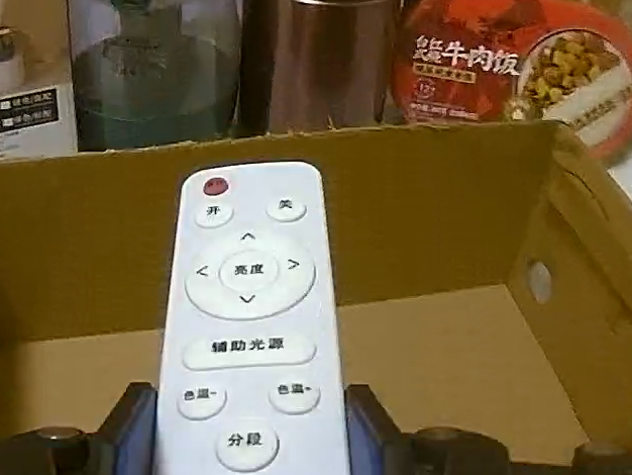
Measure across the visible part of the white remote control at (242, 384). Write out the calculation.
Physical span ≈ 3.5 cm
Edges: (160, 384), (341, 384)
Span in pixels = 341 - 160 = 181 px
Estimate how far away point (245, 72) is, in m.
0.53
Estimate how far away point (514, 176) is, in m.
0.40
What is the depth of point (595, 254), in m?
0.36
